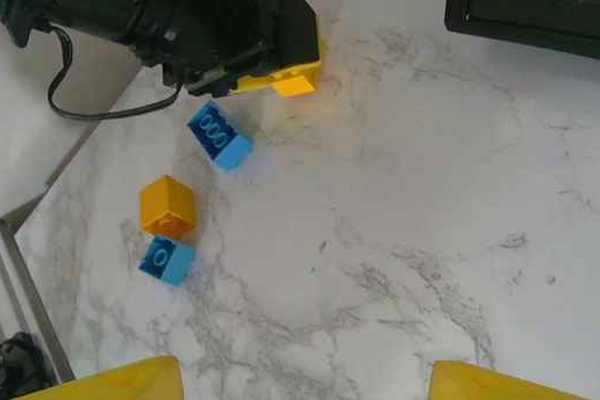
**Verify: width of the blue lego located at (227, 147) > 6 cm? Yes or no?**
no

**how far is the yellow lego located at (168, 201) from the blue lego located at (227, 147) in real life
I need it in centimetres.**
6.3 cm

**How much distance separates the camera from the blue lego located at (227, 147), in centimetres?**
35.8 cm

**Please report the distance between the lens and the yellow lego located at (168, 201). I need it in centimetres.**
35.6 cm

